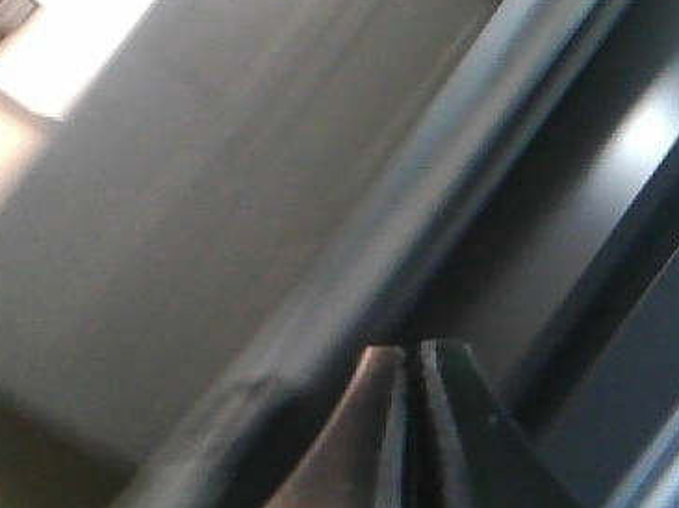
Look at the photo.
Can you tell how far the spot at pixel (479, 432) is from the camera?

9 cm

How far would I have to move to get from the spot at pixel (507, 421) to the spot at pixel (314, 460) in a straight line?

2 cm

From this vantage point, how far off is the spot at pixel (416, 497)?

10 cm

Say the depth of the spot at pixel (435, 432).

10 cm

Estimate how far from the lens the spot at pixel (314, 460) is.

9 cm

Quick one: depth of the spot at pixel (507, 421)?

9 cm

